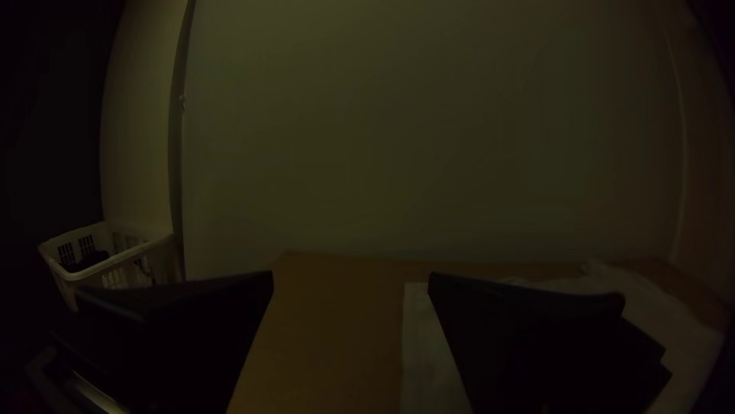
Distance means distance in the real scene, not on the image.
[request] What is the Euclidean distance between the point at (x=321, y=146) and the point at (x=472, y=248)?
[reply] 16.2 in
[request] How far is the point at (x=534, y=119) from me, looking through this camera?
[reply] 18.6 in
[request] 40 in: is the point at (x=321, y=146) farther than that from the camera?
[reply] no
